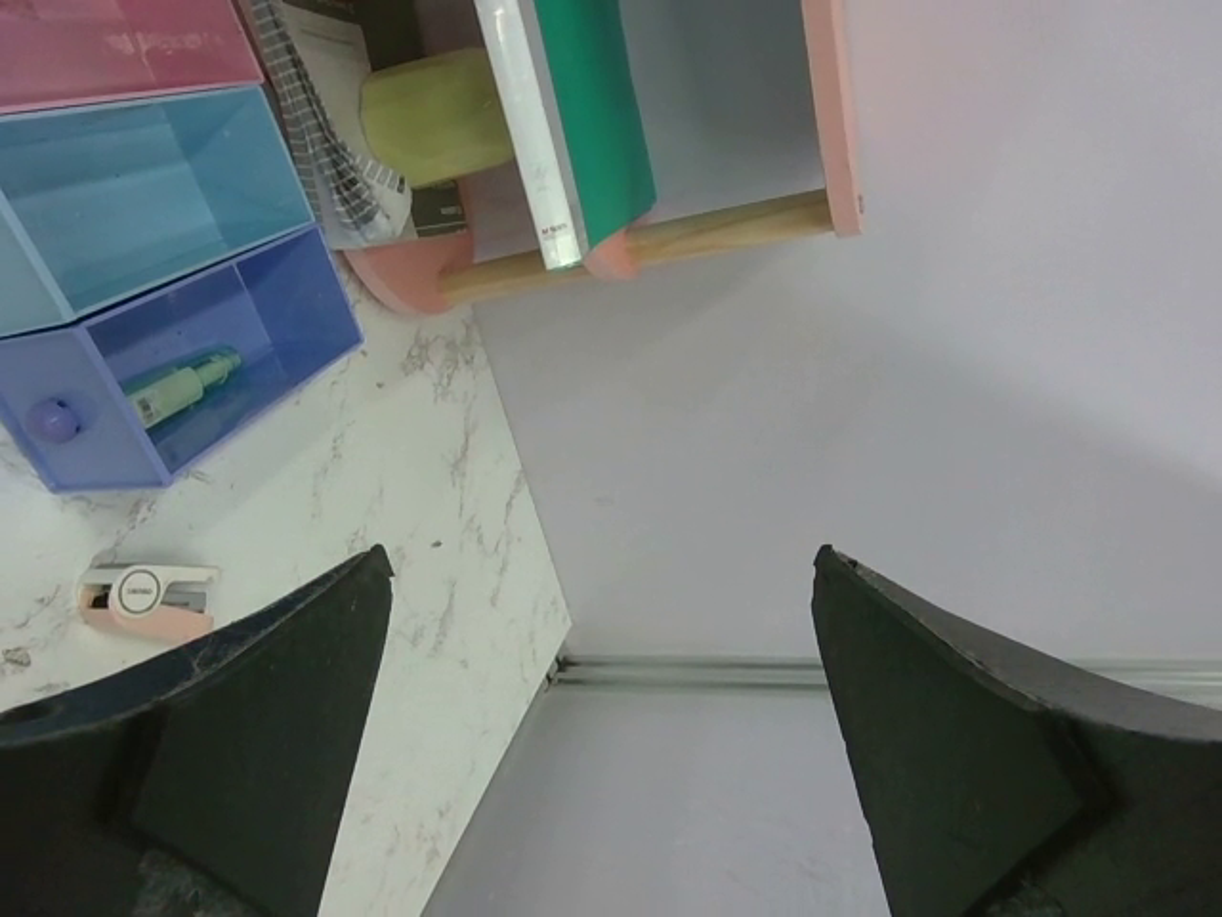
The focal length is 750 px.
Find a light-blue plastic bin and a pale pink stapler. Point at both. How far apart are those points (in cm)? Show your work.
Light-blue plastic bin: pixel (125, 195), depth ≈ 38.9 cm
Pale pink stapler: pixel (146, 600), depth ≈ 35.8 cm
Difference in the image plane ≈ 20.9 cm
Depth difference = 38.9 − 35.8 = 3.1 cm
Distance = √(difference in the image plane² + depth difference²) = √(20.9² + 3.1²) = 21.1 cm
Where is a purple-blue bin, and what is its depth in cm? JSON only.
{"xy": [270, 304], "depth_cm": 45.9}
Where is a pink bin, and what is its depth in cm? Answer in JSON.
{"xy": [69, 52], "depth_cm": 37.1}
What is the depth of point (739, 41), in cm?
56.8
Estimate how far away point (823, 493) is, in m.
0.70
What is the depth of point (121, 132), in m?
0.39
